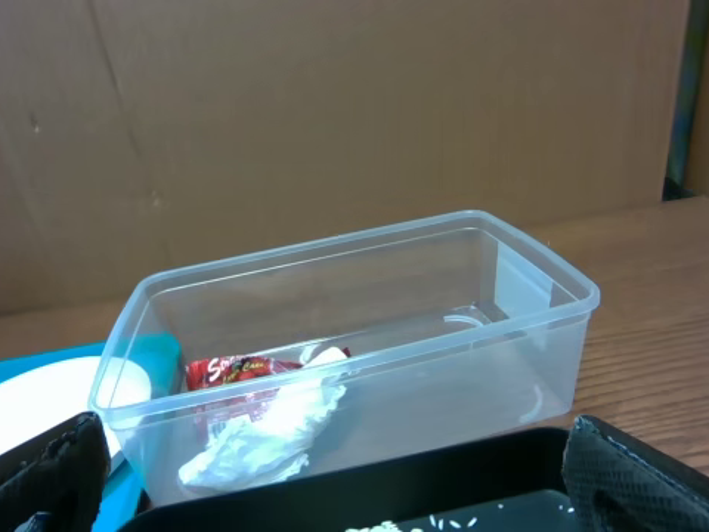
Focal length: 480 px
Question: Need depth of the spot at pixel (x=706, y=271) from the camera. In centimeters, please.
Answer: 48.6 cm

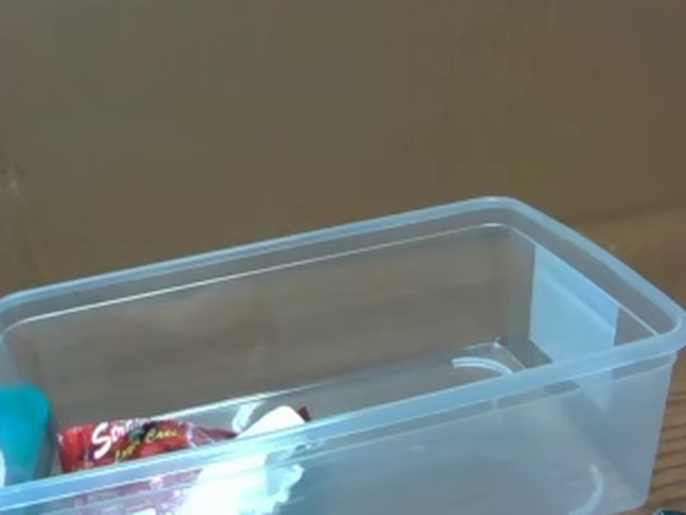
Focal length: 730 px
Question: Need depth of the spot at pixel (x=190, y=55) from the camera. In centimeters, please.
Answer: 55.2 cm

